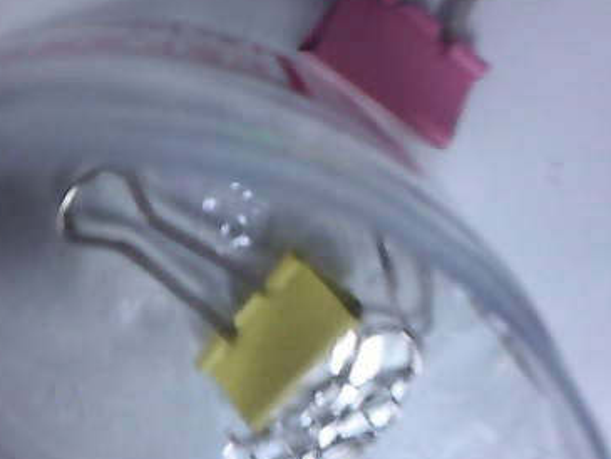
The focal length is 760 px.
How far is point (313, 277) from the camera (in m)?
0.126
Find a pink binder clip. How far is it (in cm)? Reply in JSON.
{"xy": [409, 57], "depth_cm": 11.5}
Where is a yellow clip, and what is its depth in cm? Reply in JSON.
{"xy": [290, 324], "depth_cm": 12.6}
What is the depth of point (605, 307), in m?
0.145
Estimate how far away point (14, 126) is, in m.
0.115
